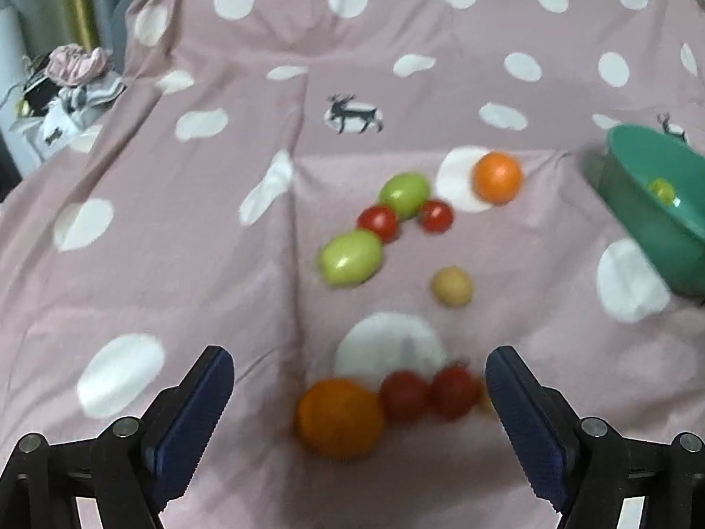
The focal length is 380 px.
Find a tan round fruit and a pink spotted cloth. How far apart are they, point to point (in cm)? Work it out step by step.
Tan round fruit: at (451, 285), depth ~ 24.3 cm
Pink spotted cloth: at (242, 295), depth ~ 22.9 cm
Offset across the image ~ 13.5 cm
Depth offset = 24.3 - 22.9 = 1.4 cm
Distance = sqrt(offset across the image**2 + depth offset**2) = sqrt(13.5**2 + 1.4**2) = 13.6 cm
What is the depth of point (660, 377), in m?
0.185
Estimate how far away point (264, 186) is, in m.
0.292
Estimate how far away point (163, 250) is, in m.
0.279
